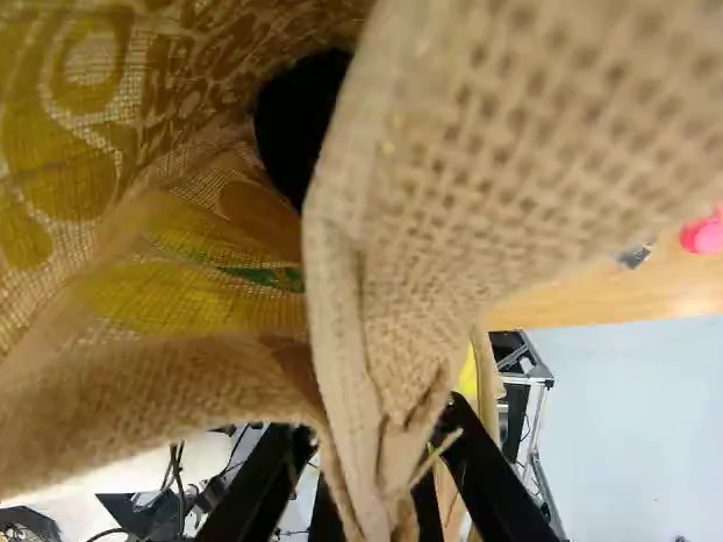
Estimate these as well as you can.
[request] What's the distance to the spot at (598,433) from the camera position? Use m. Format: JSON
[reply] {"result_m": 1.246}
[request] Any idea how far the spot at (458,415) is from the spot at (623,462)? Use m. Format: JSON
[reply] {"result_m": 1.919}
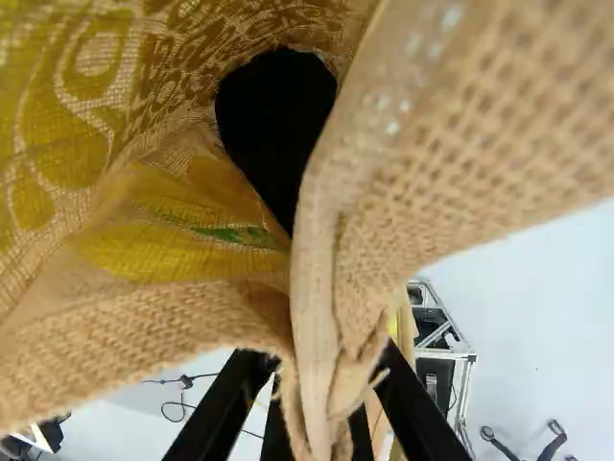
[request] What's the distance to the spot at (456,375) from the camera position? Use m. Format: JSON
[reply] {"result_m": 0.668}
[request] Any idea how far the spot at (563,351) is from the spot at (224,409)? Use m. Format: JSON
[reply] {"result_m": 1.661}
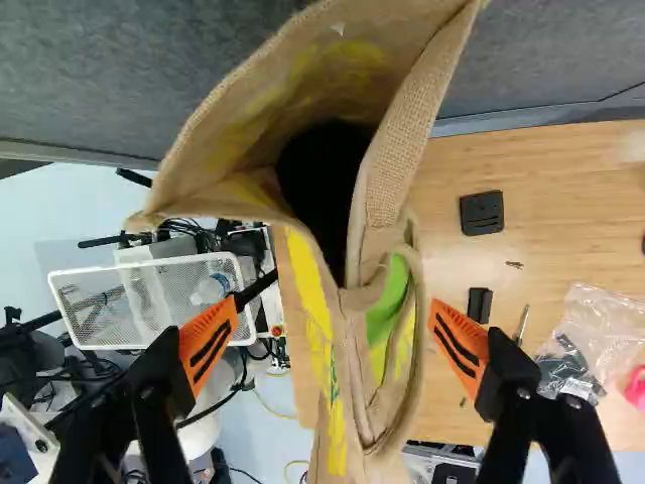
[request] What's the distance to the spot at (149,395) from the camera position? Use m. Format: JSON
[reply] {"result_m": 0.103}
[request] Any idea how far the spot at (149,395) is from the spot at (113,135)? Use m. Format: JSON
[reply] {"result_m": 0.404}
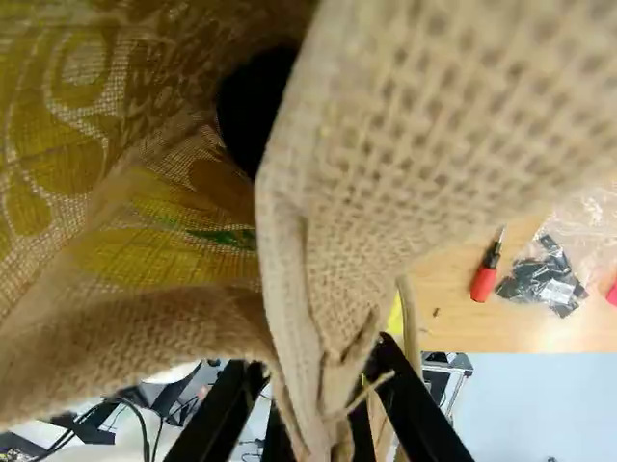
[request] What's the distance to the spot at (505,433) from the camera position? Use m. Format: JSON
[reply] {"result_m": 1.495}
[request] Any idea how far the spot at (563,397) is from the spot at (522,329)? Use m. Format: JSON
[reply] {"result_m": 1.565}
